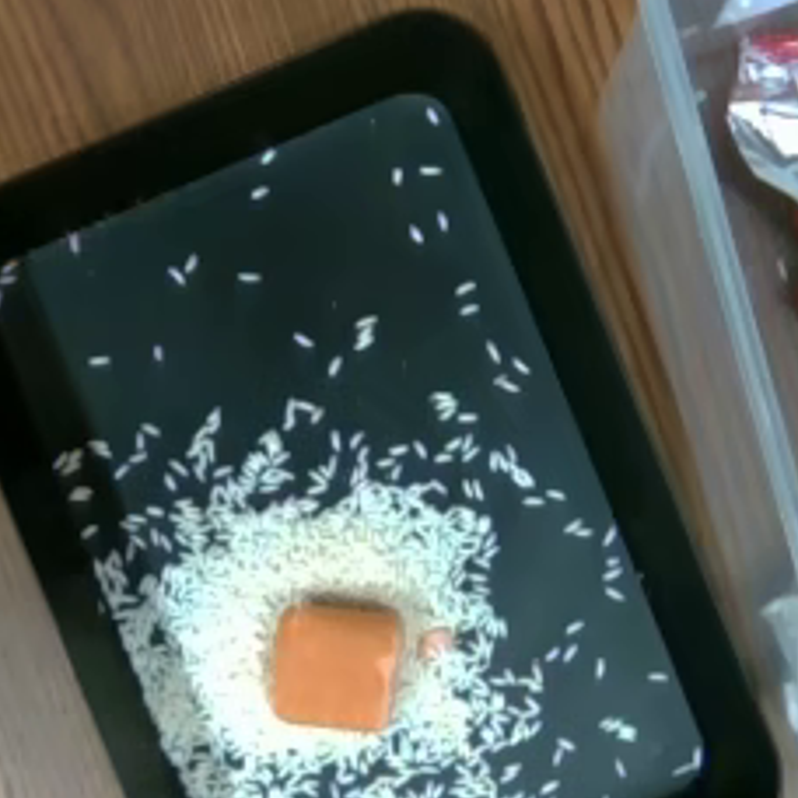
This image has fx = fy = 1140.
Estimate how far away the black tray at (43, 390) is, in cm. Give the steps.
Real size: about 20.0 cm
Opposite edges: (63, 634), (632, 407)
Apparent size = sqrt((632 - 63)^2 + (634 - 407)^2) = 613 px
Depth = focal length * real size / apparent size = 1140 * 20.0 / 613 = 37.2 cm
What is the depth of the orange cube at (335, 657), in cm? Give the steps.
Real size: about 3.7 cm
Opposite edges: (329, 725), (341, 606)
Apparent size = sqrt((341 - 329)^2 + (725 - 606)^2) = 120 px
Depth = focal length * real size / apparent size = 1140 * 3.7 / 120 = 35.1 cm
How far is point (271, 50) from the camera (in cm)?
37.8
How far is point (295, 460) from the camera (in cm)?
37.8
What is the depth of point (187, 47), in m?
0.379
